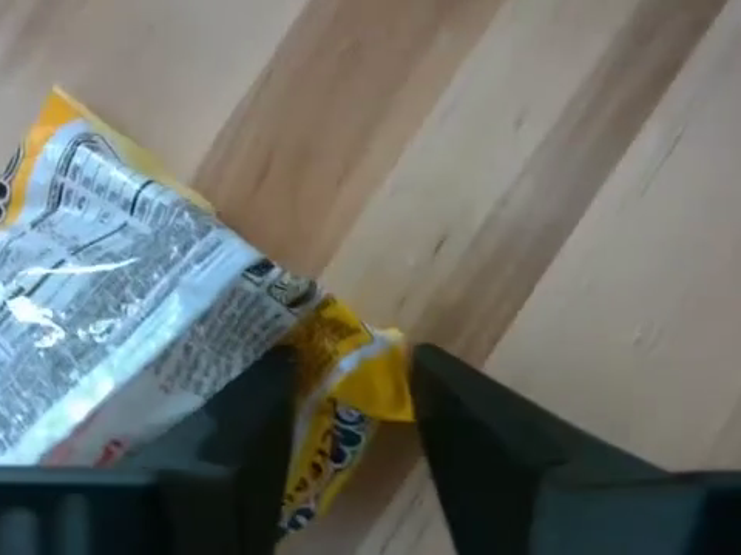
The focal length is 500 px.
1. How far should the hand move laterally to line up with the yellow Maruchan packet at 354,395 in m?
left 0.002
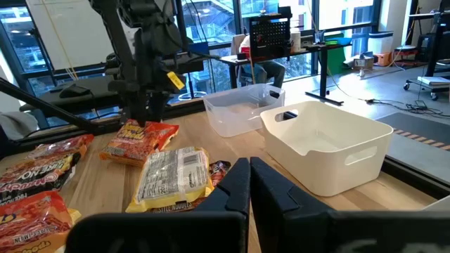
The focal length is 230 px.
2. How far should the hand move laterally to line up with the red-orange Maruchan packet at 138,140 in m?
left 0.210
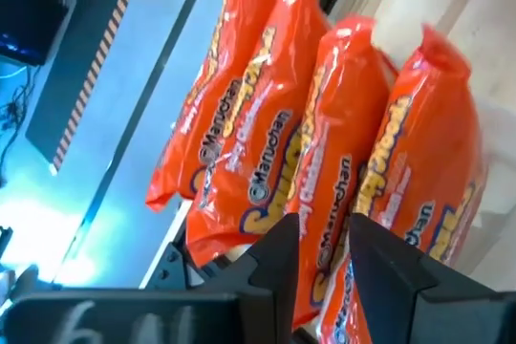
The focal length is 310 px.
3. How far should the hand move laterally to line up with the packet at 193,147 in m?
left 0.064
